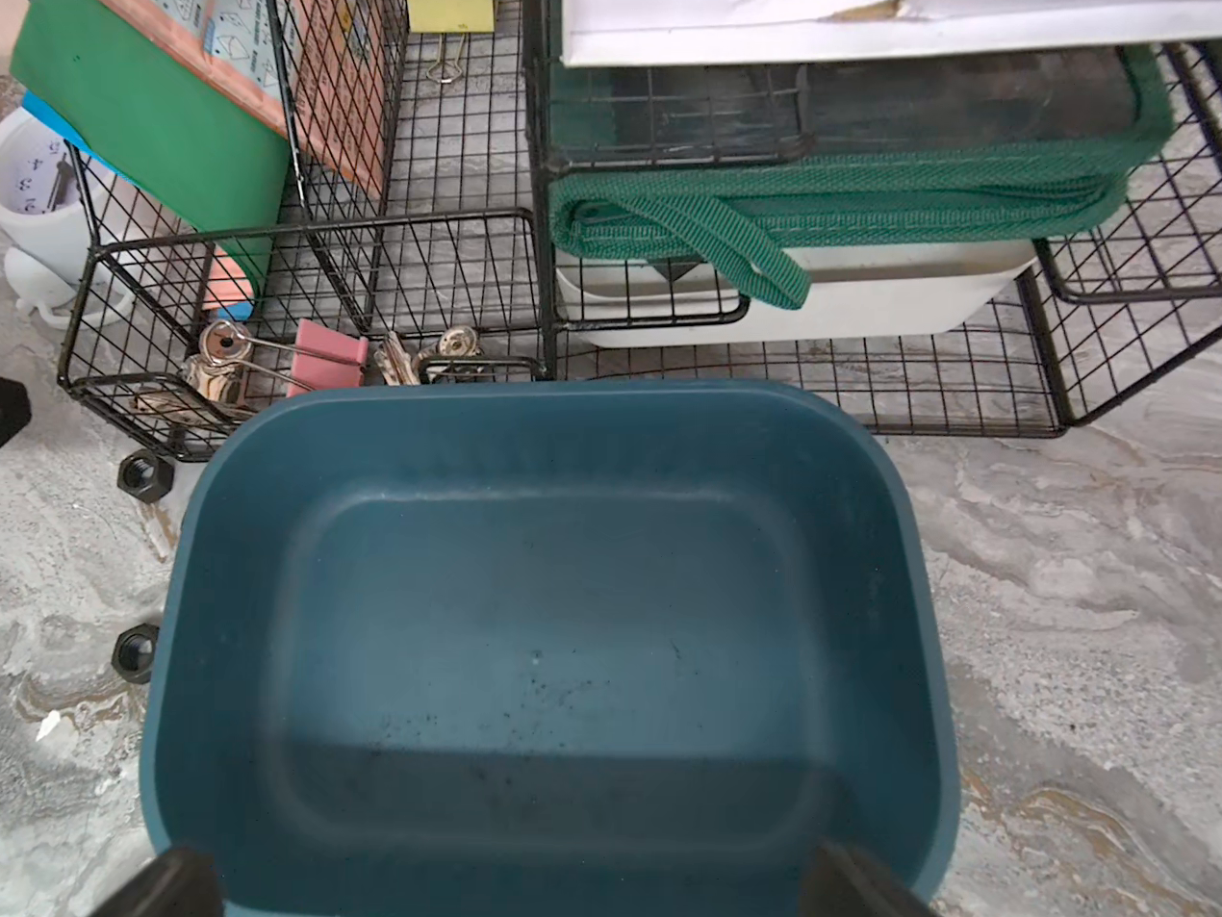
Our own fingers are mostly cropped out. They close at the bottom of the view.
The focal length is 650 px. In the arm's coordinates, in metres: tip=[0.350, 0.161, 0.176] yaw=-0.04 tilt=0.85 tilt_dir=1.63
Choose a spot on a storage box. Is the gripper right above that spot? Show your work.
Storage box: pixel (535, 399)
Where the gripper would land: (572, 825)
Error right in the picture ≈ -0.007 m
Error up in the picture ≈ 0.136 m
Picture right, in the arm's axes = (cos(yaw), sin(yaw)) = (cos(-0.04), sin(-0.04)) = (0.999, -0.040)
Picture up, in the arm's axes = (-sin(yaw), cos(yaw)) = (0.040, 0.999)
Move = error right × picture right + error up × picture up = -0.007 × (0.999, -0.040) + 0.136 × (0.040, 0.999) = (-0.002, 0.136) m
New position = tip + move = (0.350, 0.161) + (-0.002, 0.136) = (0.348, 0.297) m
Distance to move = √((-0.002)² + 0.136²) = 0.136 m
Lined up (within 0.02 m)? 0.136 ≥ 0.02, so no
